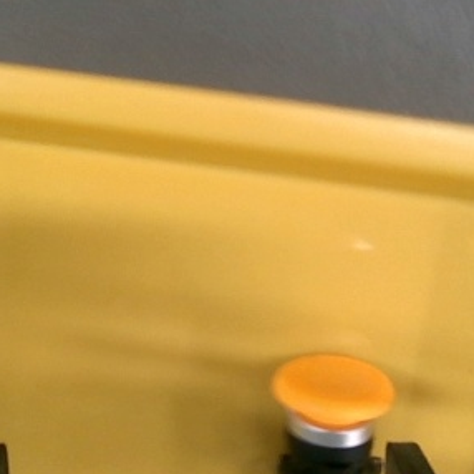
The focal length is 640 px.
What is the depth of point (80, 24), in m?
0.214
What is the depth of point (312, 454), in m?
0.204
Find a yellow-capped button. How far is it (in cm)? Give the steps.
Position in the image: (338, 393)
Edges: (274, 391), (393, 391)
Size in pixels = 393 - 274 = 119 px
Actual size ≈ 3.7 cm
Distance from the camera = focal length * actual size / size in pixels = 640 * 3.7 / 119 = 19.9 cm
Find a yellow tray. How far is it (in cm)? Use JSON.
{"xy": [73, 269], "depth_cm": 22.6}
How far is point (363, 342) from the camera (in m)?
0.226
